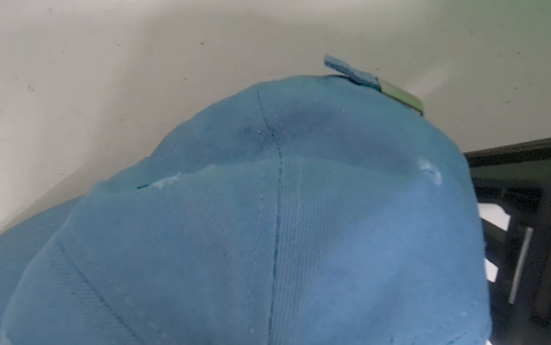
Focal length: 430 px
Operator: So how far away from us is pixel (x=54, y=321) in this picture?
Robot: 11.5 cm
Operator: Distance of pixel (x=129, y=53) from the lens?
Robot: 23.0 cm
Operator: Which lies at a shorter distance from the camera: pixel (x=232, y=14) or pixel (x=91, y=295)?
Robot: pixel (x=91, y=295)
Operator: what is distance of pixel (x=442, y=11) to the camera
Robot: 23.7 cm
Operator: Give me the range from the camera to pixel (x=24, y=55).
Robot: 22.7 cm
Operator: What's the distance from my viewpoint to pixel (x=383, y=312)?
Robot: 11.1 cm
